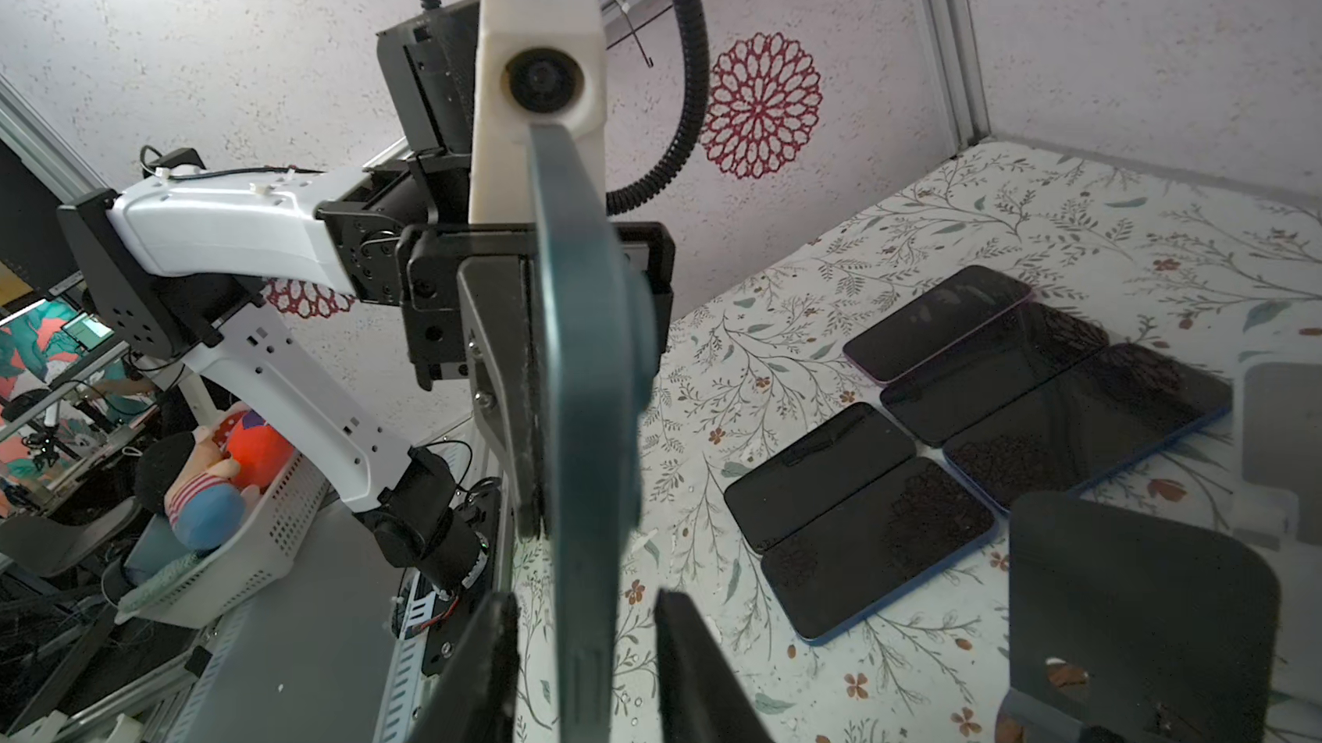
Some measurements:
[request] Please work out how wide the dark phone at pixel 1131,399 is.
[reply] Approx. 7.5 centimeters
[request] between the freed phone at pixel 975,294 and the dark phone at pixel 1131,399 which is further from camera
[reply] The freed phone
